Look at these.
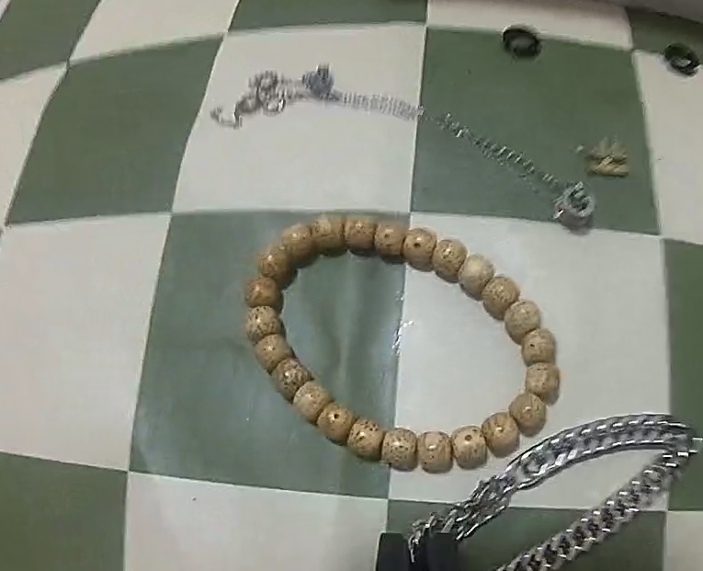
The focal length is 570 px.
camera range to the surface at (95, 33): 24 cm
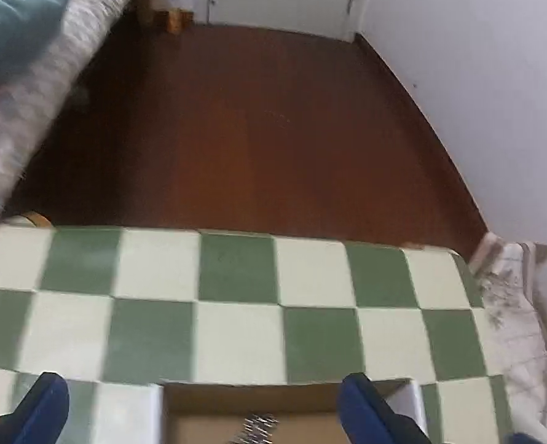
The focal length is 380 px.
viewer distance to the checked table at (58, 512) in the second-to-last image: 16 cm
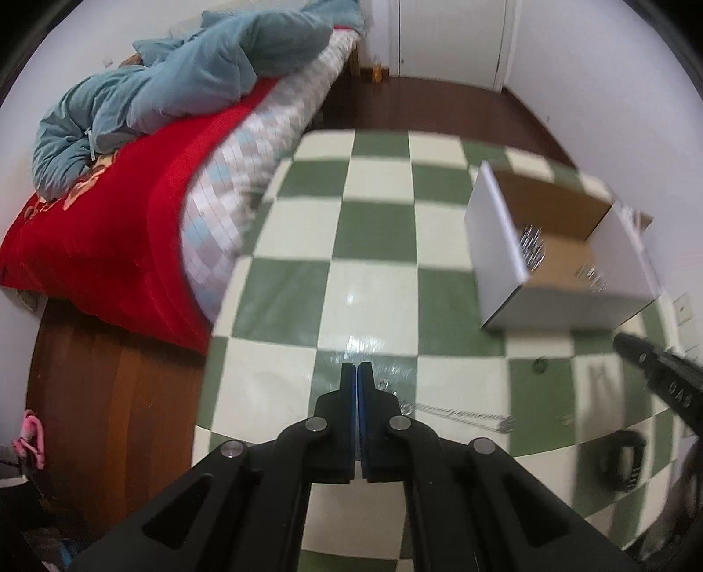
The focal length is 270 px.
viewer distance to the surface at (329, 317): 22 cm
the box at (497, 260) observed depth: 18 cm
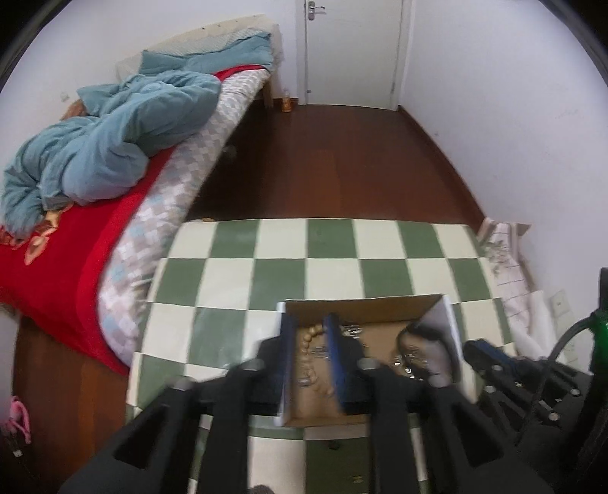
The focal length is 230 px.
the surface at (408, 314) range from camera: 26 cm
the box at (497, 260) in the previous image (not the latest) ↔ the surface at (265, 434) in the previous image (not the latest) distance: 21 cm
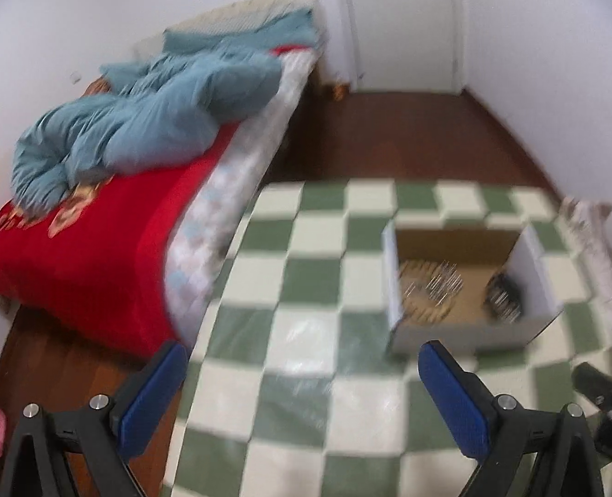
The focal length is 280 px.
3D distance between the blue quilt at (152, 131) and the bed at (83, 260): 28 cm
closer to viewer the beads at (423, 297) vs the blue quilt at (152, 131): The beads
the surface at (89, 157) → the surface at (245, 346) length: 70 cm
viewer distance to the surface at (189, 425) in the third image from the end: 57 cm
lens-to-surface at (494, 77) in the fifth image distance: 130 cm
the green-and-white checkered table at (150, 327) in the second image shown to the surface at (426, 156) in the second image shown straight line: 144 cm
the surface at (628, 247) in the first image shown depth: 17 cm
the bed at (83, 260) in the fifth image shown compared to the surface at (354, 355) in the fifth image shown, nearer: The surface at (354, 355) in the fifth image shown
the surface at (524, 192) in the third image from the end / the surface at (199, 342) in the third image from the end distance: 49 cm
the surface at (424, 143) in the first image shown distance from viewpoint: 19 cm
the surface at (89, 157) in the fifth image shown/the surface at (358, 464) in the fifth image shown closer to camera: The surface at (358, 464) in the fifth image shown
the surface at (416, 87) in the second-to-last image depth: 141 cm
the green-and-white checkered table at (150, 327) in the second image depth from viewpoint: 30 cm
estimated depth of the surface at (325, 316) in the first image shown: 17 cm
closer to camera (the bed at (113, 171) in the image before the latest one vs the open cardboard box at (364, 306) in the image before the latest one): The open cardboard box
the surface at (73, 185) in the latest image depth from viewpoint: 68 cm
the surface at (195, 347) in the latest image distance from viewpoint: 32 cm
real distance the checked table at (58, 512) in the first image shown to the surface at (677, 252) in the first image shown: 22 cm
